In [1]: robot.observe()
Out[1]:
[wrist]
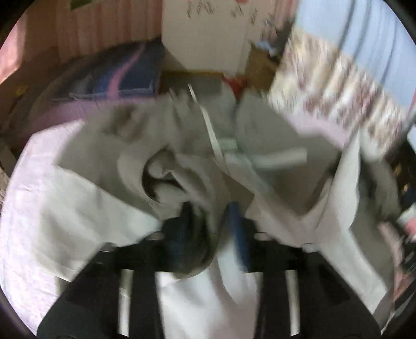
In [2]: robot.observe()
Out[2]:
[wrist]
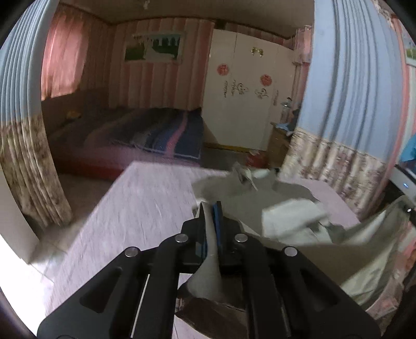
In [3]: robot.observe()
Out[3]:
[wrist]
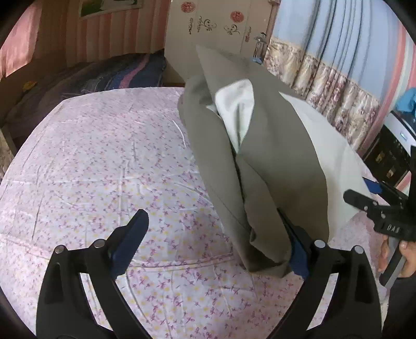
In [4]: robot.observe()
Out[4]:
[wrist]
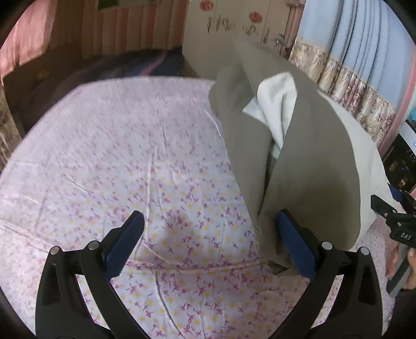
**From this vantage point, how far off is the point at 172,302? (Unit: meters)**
0.09m

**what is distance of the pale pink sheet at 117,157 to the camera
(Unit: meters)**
0.18m

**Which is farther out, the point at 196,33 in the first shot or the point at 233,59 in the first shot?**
the point at 233,59 in the first shot

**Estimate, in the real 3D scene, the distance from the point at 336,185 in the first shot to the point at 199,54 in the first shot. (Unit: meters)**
2.58m

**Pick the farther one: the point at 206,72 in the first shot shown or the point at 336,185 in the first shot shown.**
the point at 206,72 in the first shot shown

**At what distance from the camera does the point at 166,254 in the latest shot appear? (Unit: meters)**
0.12m

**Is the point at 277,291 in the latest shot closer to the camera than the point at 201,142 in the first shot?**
yes

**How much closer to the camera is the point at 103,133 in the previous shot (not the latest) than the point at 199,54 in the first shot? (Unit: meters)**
1.77m

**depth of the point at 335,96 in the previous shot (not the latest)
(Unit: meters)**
0.53m

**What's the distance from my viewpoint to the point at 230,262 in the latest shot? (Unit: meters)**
0.12m

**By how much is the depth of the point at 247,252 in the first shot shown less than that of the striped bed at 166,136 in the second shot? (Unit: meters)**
1.58m

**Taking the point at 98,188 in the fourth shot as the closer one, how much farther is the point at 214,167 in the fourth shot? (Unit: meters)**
0.05m

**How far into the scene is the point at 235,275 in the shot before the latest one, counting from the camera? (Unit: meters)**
0.13m

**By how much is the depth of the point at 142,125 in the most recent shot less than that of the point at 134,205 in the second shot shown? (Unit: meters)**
0.20m

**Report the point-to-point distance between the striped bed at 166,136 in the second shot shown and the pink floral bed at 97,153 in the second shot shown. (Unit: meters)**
0.81m

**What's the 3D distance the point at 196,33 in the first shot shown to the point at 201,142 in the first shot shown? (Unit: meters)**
2.42m

